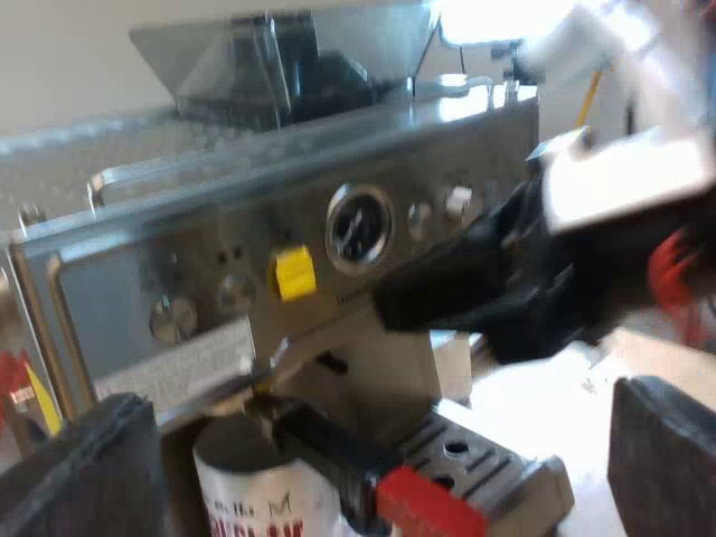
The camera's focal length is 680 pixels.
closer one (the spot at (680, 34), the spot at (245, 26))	spot at (680, 34)
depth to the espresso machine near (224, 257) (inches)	11
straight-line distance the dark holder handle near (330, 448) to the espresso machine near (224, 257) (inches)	4
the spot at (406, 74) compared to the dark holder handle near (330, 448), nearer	dark holder handle near (330, 448)
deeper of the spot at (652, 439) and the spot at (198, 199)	spot at (198, 199)
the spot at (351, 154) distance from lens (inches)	13
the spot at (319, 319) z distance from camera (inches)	13
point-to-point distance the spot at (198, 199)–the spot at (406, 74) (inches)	8
